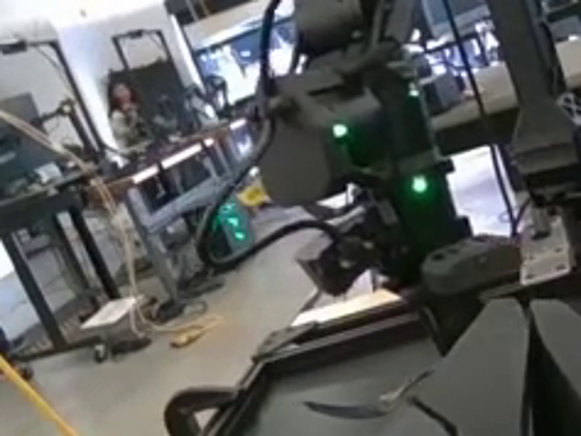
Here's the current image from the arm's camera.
The distance from the camera to the point at x=204, y=62 is 5.67 meters.
From where the picture was taken, the point at x=410, y=214 is about 0.52 meters away.
The distance between the lens and the point at x=150, y=180 is 5.07 meters.
